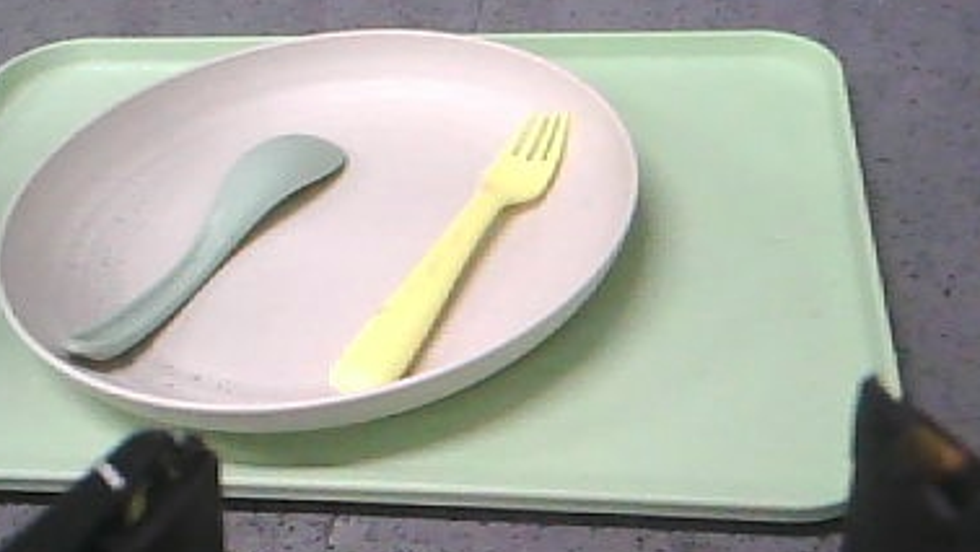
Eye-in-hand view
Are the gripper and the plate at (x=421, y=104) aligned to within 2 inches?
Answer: No.
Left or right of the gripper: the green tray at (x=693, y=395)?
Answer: right
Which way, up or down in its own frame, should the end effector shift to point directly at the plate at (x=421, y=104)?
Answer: down
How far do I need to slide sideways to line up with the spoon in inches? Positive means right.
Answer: -3.5
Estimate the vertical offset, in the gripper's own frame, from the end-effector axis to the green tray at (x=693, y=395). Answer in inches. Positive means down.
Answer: 5.3
